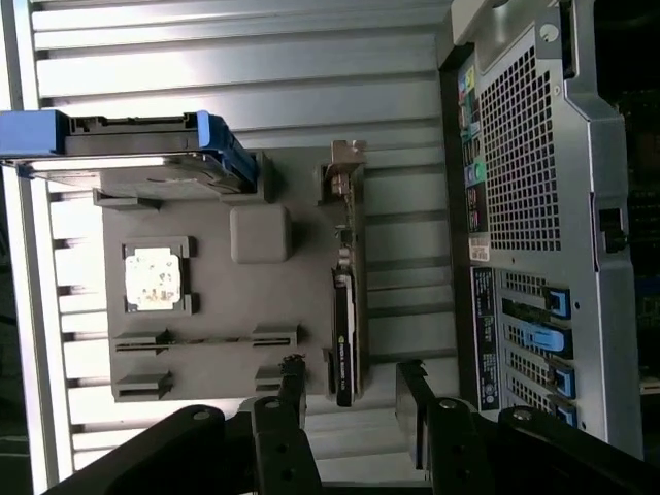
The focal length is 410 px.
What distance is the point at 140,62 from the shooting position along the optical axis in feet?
1.115

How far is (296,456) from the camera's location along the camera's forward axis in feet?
0.265

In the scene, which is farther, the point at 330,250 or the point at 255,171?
the point at 330,250

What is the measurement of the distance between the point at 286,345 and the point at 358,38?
0.261 m

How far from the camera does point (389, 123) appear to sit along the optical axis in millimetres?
342

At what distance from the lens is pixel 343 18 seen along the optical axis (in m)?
0.339

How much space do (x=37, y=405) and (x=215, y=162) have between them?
29.5cm

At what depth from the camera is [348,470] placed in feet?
1.148

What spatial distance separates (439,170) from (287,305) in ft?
0.563

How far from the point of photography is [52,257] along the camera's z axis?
34.2 centimetres

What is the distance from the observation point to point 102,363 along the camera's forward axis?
1.133 ft

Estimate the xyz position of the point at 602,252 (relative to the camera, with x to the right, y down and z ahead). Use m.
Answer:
(0.122, 0.000, 0.180)

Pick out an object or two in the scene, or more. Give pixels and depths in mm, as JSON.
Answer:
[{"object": "grey block", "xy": [259, 234], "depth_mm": 199}]

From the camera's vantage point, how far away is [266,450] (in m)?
0.083

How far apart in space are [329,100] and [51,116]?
0.214 m

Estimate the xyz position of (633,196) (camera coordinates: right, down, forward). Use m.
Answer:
(0.249, -0.046, 0.328)

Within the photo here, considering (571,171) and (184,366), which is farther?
(184,366)

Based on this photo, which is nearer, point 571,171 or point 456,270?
point 571,171
